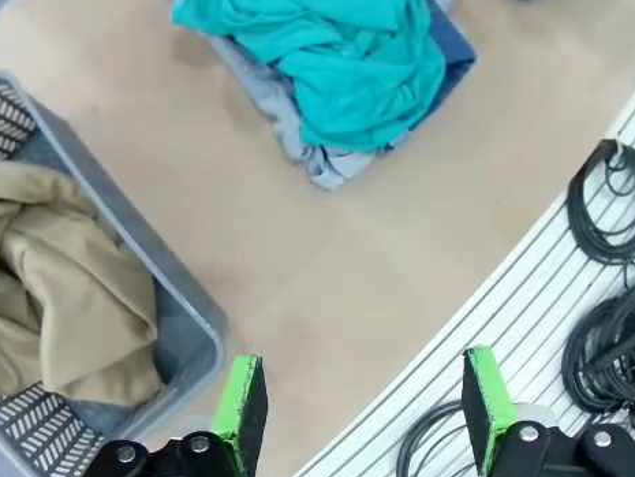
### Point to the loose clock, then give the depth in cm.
Not in view.

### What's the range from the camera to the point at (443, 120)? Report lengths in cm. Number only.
48.6

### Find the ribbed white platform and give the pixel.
(508, 291)

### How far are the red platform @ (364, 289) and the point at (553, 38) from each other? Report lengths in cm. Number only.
Not in this picture.

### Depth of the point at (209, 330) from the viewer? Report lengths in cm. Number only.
35.3

